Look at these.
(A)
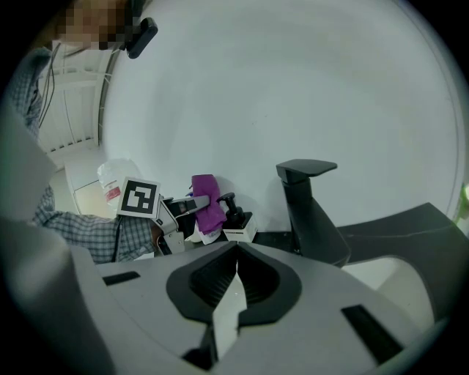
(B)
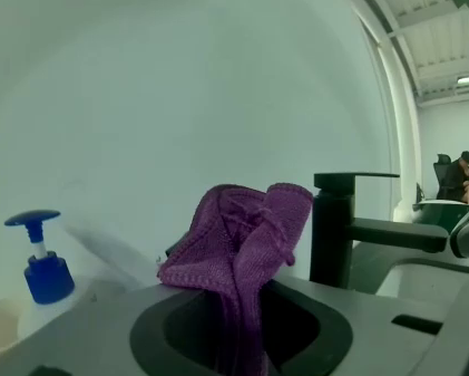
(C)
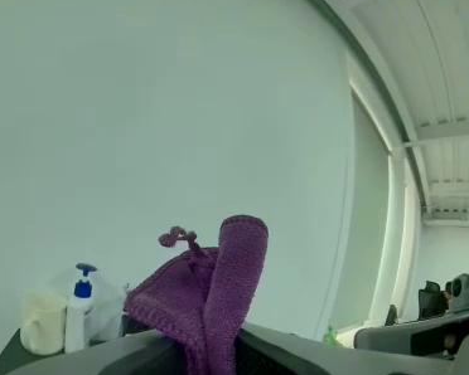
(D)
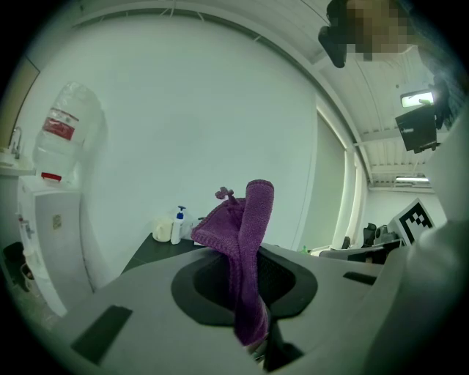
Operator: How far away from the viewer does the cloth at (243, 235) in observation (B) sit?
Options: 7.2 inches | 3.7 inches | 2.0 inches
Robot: 3.7 inches
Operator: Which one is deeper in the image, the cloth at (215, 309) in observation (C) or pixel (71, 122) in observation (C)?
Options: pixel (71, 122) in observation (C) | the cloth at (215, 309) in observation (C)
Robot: pixel (71, 122) in observation (C)
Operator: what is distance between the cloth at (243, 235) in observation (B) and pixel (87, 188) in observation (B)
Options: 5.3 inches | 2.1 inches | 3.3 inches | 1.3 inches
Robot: 5.3 inches
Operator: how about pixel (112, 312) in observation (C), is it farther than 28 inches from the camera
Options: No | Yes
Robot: No
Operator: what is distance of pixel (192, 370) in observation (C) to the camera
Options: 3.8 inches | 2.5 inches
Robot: 2.5 inches
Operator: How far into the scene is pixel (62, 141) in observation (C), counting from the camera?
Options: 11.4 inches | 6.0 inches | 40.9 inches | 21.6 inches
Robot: 11.4 inches
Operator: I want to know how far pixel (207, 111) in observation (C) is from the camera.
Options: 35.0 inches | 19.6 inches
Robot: 19.6 inches
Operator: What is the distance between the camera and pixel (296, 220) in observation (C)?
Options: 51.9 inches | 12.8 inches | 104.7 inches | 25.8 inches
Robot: 25.8 inches
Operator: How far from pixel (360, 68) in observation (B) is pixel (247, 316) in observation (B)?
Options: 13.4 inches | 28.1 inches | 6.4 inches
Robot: 28.1 inches
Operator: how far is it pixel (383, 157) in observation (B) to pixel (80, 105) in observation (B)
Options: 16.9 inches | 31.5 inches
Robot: 31.5 inches
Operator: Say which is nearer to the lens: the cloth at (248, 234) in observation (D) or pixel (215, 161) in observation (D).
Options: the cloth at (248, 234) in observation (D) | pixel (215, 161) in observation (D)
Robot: the cloth at (248, 234) in observation (D)
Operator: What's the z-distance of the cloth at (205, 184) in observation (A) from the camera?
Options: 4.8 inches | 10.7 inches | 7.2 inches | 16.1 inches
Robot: 10.7 inches
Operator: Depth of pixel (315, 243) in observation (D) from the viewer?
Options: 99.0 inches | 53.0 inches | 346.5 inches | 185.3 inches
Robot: 53.0 inches
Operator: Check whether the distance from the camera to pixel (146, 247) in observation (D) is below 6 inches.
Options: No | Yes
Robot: No
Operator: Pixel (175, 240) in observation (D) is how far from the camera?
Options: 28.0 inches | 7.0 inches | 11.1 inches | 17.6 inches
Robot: 17.6 inches
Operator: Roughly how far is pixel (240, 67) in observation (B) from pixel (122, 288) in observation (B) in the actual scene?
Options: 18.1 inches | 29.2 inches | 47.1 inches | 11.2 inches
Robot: 11.2 inches
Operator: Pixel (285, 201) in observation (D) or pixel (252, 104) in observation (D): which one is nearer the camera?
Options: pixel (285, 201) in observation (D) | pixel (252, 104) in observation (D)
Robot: pixel (252, 104) in observation (D)
